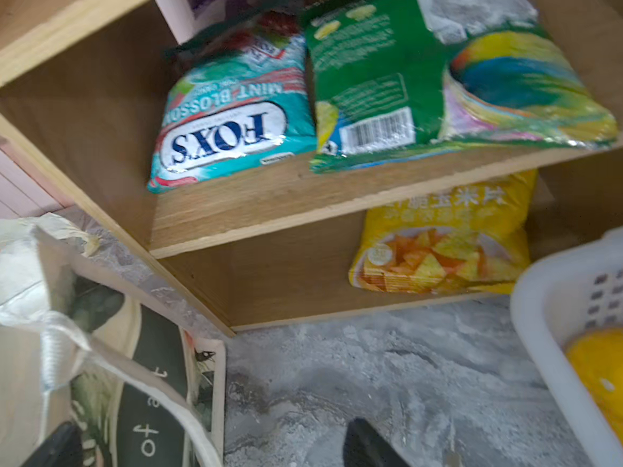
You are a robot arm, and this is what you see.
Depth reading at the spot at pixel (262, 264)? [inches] 15.8
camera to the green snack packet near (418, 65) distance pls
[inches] 8.9
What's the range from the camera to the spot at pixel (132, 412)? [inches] 8.7
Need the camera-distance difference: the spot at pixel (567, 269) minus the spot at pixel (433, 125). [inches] 1.6
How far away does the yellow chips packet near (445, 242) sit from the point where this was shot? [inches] 13.5
